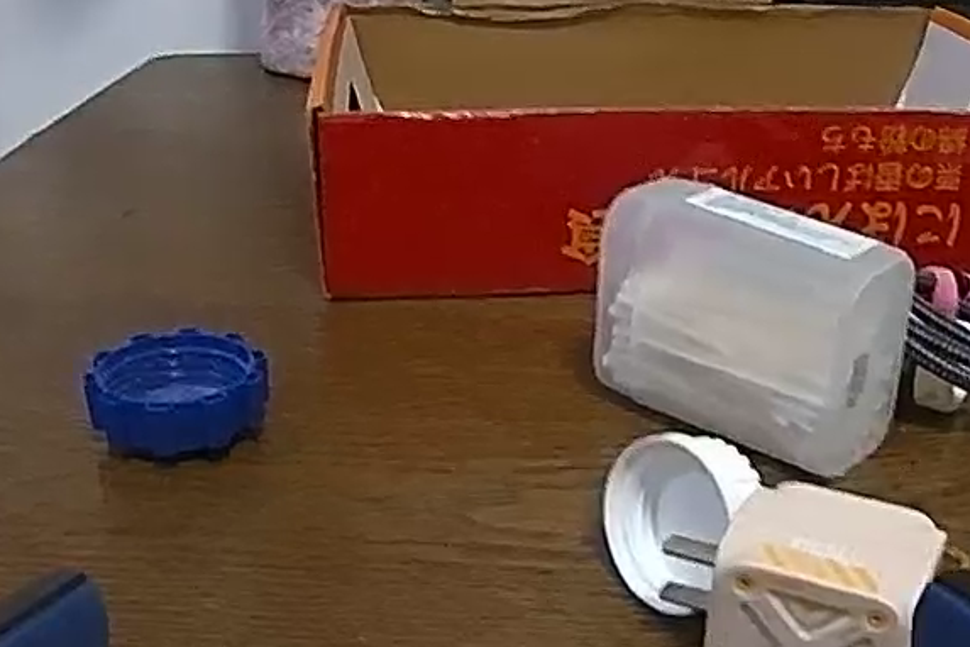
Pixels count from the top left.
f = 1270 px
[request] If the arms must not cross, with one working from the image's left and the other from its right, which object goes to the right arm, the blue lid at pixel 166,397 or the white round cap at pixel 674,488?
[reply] The white round cap.
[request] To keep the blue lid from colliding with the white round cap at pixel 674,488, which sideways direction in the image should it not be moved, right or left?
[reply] Right.
